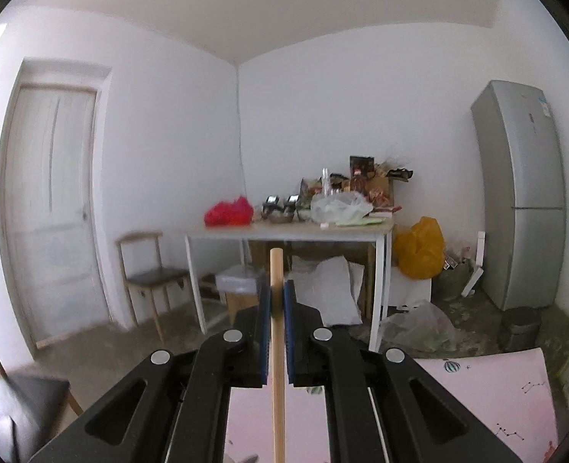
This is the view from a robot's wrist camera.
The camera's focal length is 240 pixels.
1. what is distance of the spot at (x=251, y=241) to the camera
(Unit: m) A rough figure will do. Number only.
2.0
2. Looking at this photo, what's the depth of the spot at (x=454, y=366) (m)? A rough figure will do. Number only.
0.3
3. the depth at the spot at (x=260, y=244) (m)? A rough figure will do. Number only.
2.0
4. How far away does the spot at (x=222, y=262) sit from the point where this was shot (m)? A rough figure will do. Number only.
2.3
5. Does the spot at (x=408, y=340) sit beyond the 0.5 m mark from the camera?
yes
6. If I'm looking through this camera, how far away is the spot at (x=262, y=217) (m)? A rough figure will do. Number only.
1.6
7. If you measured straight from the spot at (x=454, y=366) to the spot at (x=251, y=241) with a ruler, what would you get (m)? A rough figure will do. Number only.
1.8
